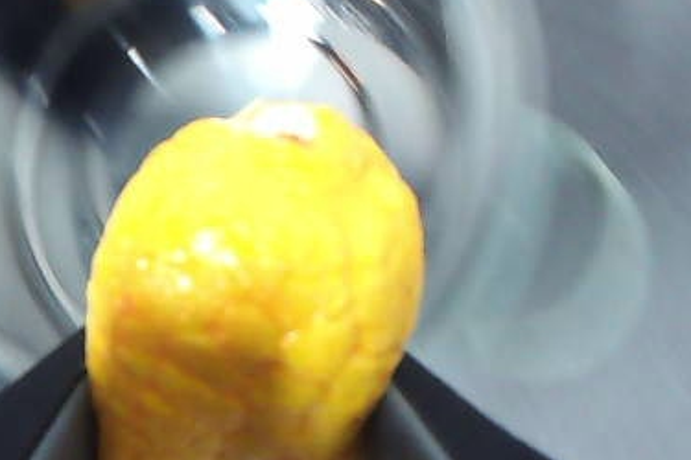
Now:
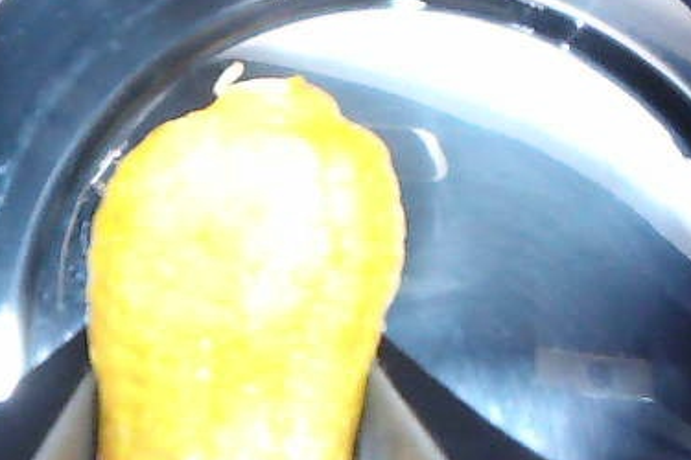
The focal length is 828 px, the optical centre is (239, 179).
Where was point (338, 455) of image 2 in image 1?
moved
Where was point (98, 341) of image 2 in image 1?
moved
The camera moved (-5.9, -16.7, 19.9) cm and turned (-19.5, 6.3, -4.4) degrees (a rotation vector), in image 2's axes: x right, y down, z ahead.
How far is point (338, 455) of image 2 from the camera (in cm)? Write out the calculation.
Match in image 1: it moved, so can't triangulate
Depth by eye: about 9.8 cm
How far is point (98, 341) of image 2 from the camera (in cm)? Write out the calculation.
Match in image 1: it moved, so can't triangulate
Depth by eye: about 9.7 cm
